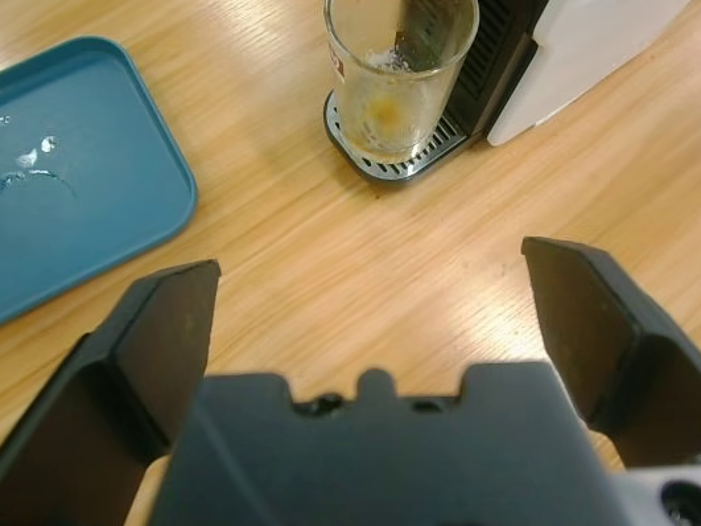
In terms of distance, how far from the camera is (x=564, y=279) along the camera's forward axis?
94 mm

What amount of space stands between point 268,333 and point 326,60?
21.0 centimetres

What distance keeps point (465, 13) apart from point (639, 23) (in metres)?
0.136

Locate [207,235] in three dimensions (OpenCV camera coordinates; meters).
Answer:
(-0.097, -0.018, 0.273)

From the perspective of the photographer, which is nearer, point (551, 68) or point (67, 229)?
point (551, 68)

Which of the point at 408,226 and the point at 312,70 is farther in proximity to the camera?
the point at 312,70

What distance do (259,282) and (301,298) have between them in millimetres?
30

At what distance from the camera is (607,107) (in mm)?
306

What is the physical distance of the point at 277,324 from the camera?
0.847 feet

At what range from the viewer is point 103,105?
11.58 inches

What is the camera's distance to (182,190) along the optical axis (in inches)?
10.98

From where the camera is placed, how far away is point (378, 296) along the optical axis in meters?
0.264

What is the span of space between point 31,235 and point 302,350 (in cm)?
19.7

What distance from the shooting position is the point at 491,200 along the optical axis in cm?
28.4

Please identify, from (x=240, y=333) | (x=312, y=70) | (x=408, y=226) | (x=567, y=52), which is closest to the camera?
(x=567, y=52)

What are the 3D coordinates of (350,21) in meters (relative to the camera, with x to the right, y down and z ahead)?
(0.000, -0.131, 0.223)

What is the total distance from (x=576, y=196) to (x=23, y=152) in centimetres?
39.5

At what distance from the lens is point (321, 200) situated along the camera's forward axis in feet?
0.923

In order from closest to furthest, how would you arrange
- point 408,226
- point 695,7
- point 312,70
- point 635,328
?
point 635,328 < point 408,226 < point 312,70 < point 695,7

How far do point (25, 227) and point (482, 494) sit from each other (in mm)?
329

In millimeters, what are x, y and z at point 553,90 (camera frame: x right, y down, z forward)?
(130, -110, 254)

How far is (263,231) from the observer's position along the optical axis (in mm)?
274

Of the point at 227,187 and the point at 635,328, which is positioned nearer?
the point at 635,328
